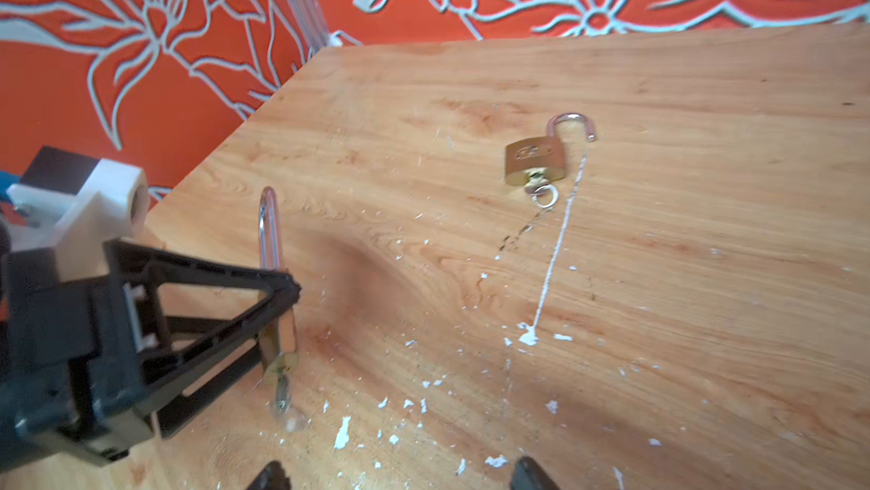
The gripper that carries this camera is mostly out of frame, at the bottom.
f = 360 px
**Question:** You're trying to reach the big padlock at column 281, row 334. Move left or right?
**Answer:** left

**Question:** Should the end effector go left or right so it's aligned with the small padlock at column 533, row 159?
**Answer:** right

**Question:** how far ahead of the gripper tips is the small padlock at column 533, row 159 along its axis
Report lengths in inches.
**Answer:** 10.0

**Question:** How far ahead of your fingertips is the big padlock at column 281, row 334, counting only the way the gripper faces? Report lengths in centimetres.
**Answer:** 8.4

